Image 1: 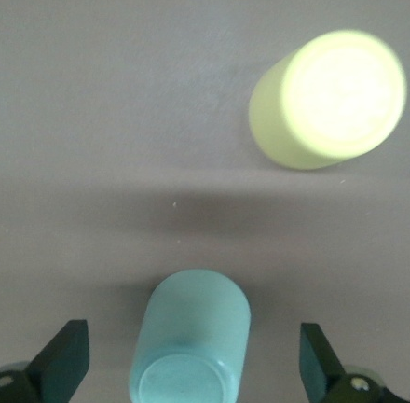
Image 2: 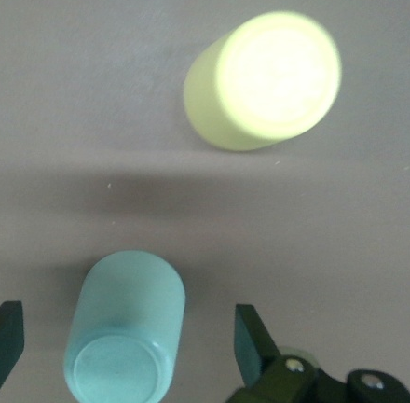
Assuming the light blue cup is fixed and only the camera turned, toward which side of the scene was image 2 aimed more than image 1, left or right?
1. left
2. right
2. right
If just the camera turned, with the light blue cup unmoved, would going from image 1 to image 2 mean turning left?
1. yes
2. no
2. no
